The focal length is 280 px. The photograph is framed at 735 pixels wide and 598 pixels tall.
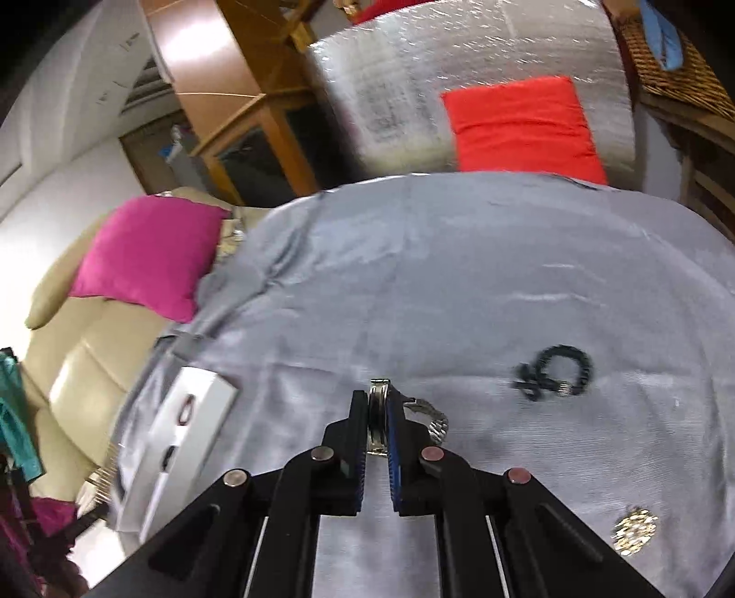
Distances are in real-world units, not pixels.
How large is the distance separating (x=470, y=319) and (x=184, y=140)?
15.275ft

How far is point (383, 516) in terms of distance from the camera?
0.19m

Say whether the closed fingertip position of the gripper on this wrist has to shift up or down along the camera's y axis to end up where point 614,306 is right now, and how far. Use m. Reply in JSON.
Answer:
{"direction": "up", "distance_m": 0.056}

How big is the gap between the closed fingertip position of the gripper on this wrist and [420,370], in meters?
0.17

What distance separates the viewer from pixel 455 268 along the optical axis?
15.33 inches

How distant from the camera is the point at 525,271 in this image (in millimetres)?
327

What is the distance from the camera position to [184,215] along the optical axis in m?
0.59

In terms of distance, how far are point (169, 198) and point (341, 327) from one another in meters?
0.66

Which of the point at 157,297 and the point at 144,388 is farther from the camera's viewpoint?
the point at 157,297

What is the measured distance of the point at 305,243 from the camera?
58.7 centimetres

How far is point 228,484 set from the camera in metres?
0.06

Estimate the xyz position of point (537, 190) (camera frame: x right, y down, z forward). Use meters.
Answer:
(0.337, -0.272, 0.458)

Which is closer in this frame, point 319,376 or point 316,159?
point 319,376

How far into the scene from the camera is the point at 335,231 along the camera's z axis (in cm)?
56.0

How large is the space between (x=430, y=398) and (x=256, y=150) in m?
0.94

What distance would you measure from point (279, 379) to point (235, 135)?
34.51 inches

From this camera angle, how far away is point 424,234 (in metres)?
0.48

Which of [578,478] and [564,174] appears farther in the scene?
[564,174]

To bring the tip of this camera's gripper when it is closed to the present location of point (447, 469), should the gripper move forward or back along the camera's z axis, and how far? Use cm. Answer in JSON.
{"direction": "back", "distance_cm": 6.1}

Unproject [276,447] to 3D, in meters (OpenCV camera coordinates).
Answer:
(-0.103, 0.133, 0.271)

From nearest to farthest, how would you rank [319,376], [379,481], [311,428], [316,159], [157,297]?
1. [379,481]
2. [311,428]
3. [319,376]
4. [157,297]
5. [316,159]

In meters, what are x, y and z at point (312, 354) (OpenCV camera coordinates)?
(-0.078, 0.040, 0.364)

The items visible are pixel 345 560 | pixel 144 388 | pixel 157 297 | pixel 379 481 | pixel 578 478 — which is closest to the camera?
pixel 578 478

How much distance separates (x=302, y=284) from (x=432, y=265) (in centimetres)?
25.1

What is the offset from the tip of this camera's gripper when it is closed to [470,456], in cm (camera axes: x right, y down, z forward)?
(7.8, 7.0, 7.1)

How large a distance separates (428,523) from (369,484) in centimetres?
6.4

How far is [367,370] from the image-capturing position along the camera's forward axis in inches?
12.39
